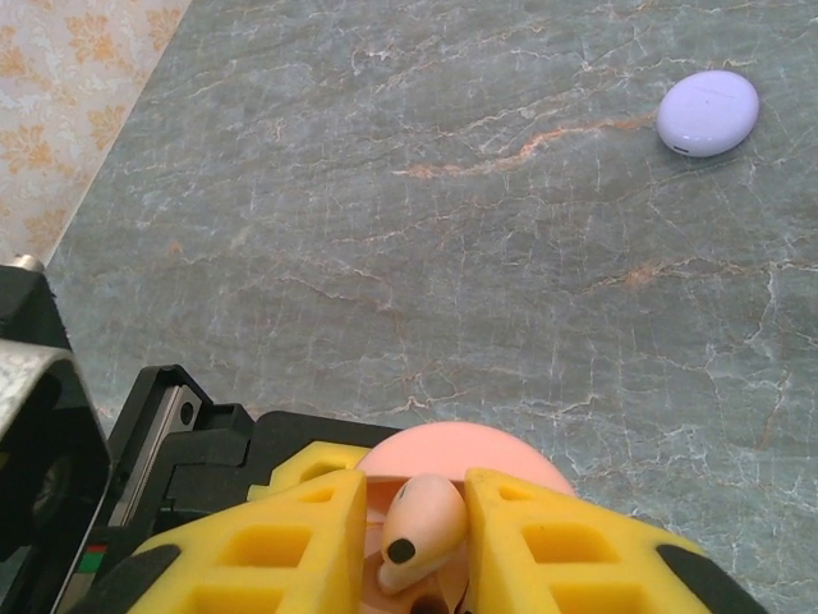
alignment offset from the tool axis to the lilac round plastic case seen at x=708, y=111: right 16.0 centimetres, then up 4.8 centimetres
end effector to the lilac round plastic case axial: 22.0 centimetres
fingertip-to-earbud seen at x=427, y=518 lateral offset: right 0.2 centimetres
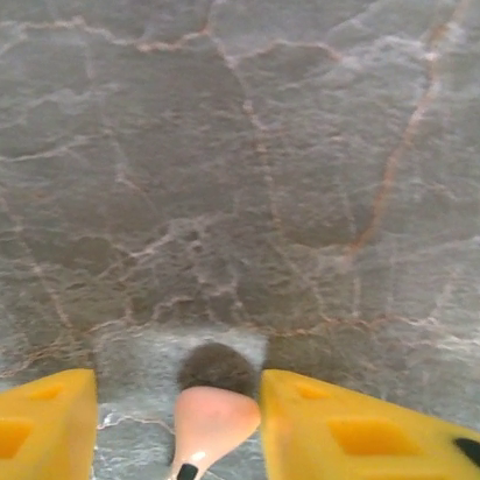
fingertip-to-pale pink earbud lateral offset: right 0.7 centimetres
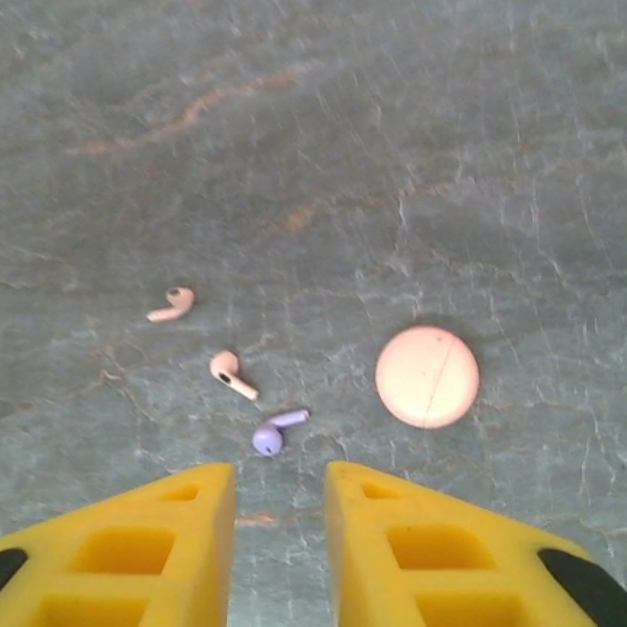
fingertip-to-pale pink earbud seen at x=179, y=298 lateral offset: left 5.8 centimetres
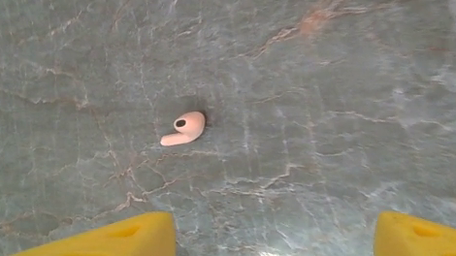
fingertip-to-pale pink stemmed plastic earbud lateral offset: left 4.3 centimetres
